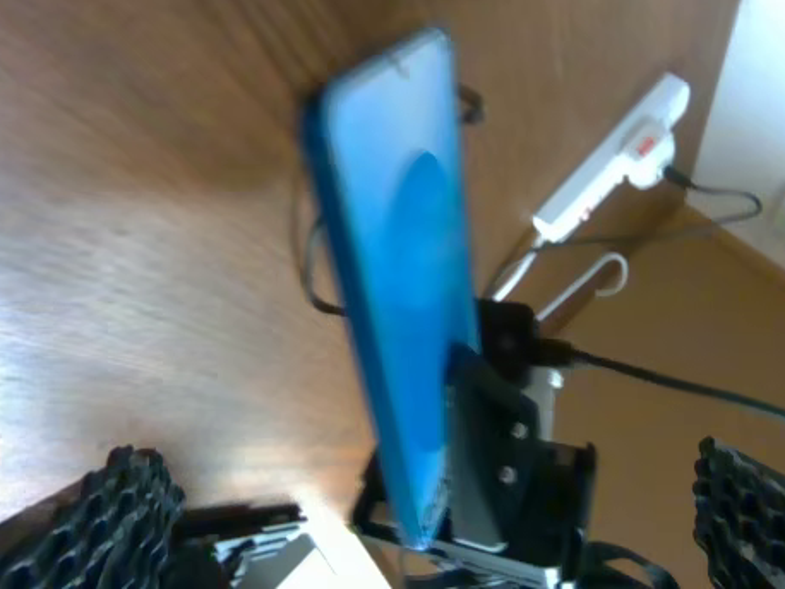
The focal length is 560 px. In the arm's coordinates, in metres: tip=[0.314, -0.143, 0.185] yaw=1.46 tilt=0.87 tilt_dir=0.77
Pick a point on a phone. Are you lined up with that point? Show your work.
Phone: pixel (381, 125)
Going straight down, the gripper lands at: (23, 11)
Offset right in the image ~ 0.042 m
Offset up in the image ~ 0.013 m, ignoring height (the point only appears below the landing spot because of the viewpoint)
Image right, in the arm's axes = (cos(yaw), sin(yaw)) = (cos(1.46), sin(1.46)) = (0.111, 0.994)
Image up, in the arm's axes = (-sin(yaw), cos(yaw)) = (-0.994, 0.111)
Move = offset right * image right + offset up * image up = 0.042 * (0.111, 0.994) + 0.013 * (-0.994, 0.111) = (-0.008, 0.043) m
Goal = tip + move = (0.314, -0.143) + (-0.008, 0.043) = (0.306, -0.100) m
Distance to move = sqrt((-0.008)**2 + 0.043**2) = 0.044 m
Lined up (within 0.02 m)? 0.044 >= 0.02, so no
